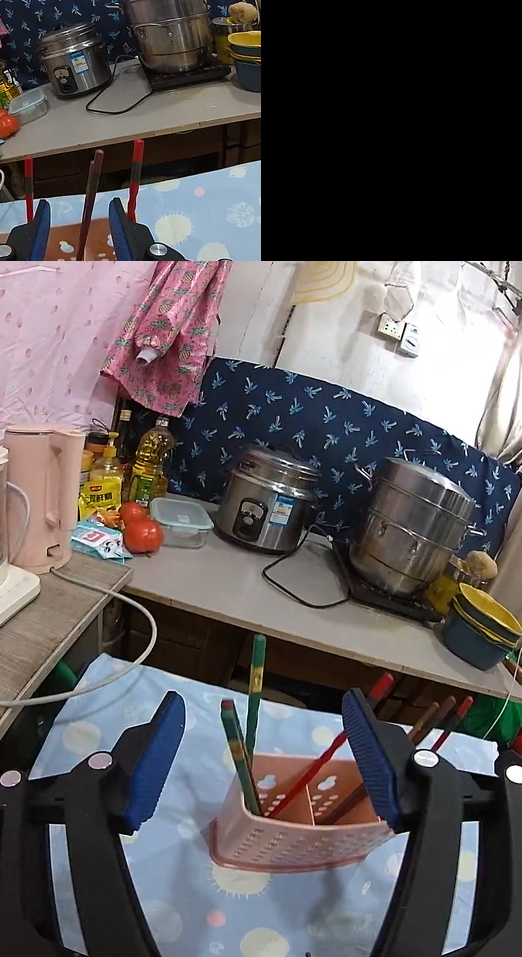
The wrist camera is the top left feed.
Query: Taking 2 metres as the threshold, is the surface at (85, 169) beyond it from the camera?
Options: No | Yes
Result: No
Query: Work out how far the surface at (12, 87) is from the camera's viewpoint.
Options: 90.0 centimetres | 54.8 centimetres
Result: 90.0 centimetres
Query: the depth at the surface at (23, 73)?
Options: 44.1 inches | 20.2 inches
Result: 44.1 inches
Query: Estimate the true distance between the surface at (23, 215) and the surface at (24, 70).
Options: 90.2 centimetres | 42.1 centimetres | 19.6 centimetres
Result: 90.2 centimetres
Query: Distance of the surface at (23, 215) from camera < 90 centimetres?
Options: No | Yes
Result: Yes
